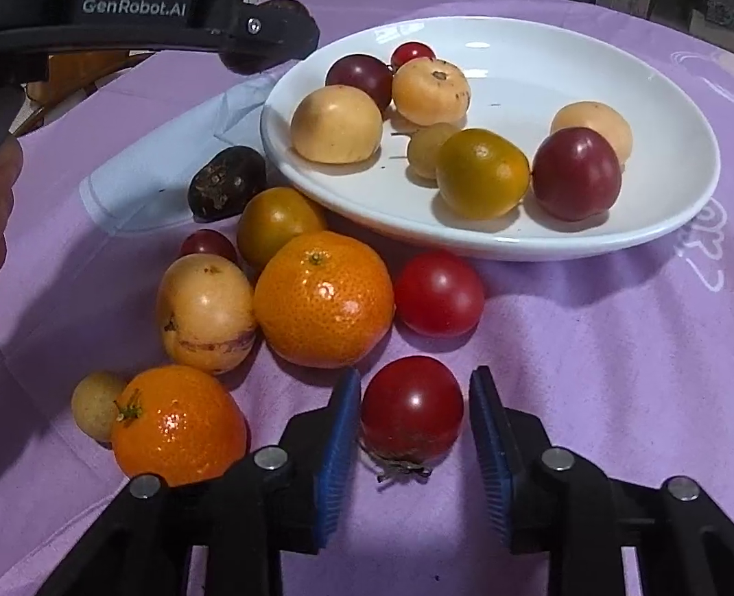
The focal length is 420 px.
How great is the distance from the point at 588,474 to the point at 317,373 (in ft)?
0.341

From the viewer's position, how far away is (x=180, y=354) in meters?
0.139

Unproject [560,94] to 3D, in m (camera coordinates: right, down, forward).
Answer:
(0.130, -0.140, 0.242)

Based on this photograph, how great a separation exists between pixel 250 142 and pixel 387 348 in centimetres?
18.0

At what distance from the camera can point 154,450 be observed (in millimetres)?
106

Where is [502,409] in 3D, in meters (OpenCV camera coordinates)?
(0.031, 0.027, 0.093)

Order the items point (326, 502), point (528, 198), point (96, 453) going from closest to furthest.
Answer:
1. point (326, 502)
2. point (96, 453)
3. point (528, 198)

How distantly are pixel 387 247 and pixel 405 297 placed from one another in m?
0.030

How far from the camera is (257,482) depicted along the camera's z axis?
0.072m

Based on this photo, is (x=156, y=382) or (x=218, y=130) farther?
(x=218, y=130)

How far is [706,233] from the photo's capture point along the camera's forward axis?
16.1 cm

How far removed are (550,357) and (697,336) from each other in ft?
0.235

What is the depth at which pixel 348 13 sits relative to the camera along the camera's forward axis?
42.7 cm

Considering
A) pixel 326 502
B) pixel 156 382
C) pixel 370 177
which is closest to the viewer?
pixel 326 502

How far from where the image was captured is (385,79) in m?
0.214

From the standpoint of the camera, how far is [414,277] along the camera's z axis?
143 millimetres

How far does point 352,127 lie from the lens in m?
0.189

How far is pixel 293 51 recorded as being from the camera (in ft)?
0.452

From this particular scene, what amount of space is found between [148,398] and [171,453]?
0.019 m

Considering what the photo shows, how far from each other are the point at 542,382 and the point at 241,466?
10.0 cm

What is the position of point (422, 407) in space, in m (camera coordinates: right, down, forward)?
(0.014, 0.029, 0.107)

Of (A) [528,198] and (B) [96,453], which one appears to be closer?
(B) [96,453]
